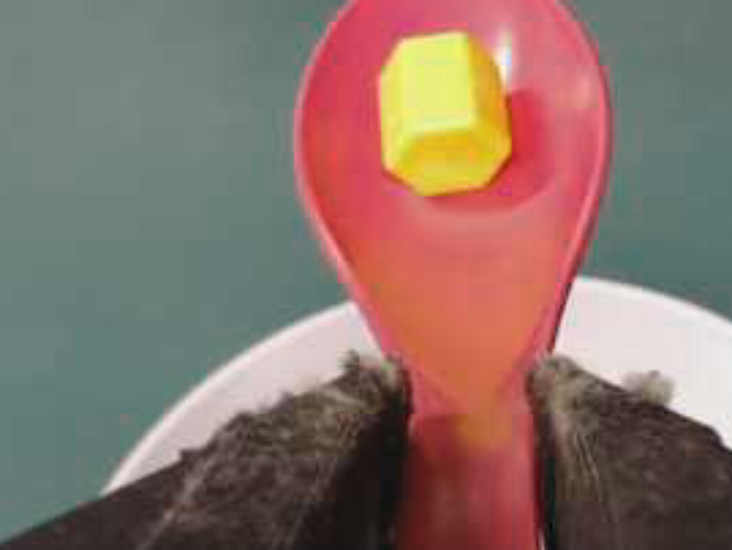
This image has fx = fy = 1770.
When the spot at pixel column 9, row 44 and the spot at pixel column 123, row 347 are compared by camera distance, the farther is the spot at pixel column 9, row 44.
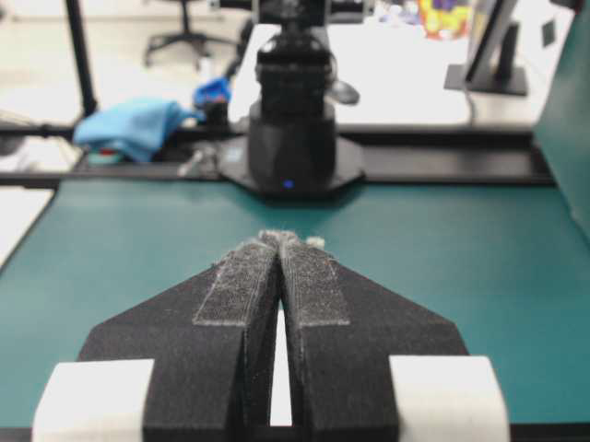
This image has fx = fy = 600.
When the spot at pixel column 233, row 117 and the spot at pixel column 240, row 153 are compared by camera distance, the farther is the spot at pixel column 233, row 117.
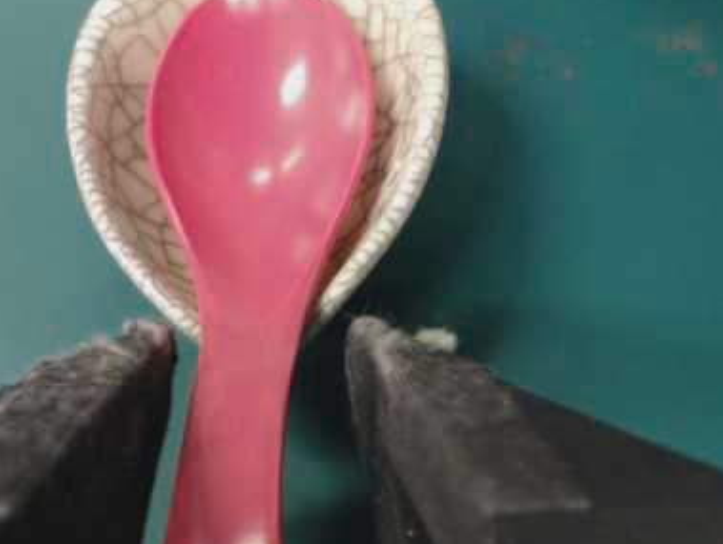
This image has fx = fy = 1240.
When the spot at pixel column 691, row 399 and the spot at pixel column 681, row 128 are compared by camera distance, the farther is the spot at pixel column 681, row 128.
